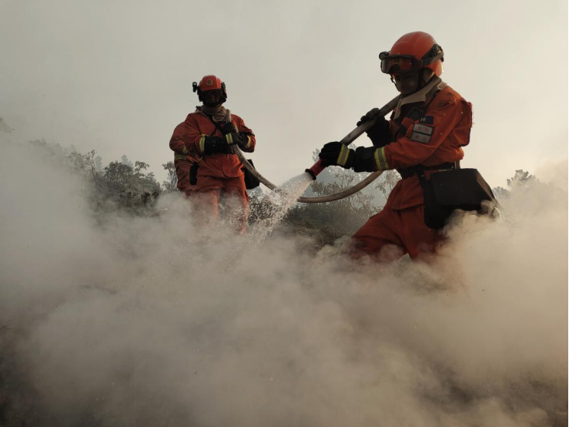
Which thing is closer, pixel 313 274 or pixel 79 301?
pixel 79 301

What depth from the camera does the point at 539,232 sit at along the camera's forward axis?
2816 mm

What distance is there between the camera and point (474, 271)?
8.90 ft

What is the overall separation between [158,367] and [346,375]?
41.6 inches

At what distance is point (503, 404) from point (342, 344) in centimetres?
90

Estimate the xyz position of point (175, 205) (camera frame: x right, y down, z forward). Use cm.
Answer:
(-137, -10, 461)

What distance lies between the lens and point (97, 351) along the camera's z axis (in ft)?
7.02

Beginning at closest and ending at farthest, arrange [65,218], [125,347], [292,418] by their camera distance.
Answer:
[292,418] < [125,347] < [65,218]

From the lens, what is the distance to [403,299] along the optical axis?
289cm

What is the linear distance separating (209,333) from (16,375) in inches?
41.6

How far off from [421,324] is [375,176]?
1365 millimetres

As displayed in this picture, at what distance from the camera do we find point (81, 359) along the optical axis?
82.4 inches

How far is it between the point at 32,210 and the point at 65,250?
2.69ft

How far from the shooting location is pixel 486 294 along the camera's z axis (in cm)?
268

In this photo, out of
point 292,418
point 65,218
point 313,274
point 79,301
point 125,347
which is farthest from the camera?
point 65,218

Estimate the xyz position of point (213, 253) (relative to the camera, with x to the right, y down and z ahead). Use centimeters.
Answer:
(-77, 43, 397)

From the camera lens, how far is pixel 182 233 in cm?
427

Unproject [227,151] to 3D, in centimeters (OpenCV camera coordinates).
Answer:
(-70, -76, 448)

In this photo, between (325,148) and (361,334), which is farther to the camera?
(325,148)

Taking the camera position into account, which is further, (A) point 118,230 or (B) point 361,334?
(A) point 118,230

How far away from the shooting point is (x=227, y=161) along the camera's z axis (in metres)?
4.51

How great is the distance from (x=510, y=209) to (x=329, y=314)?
189 centimetres

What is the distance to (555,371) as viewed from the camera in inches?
84.9
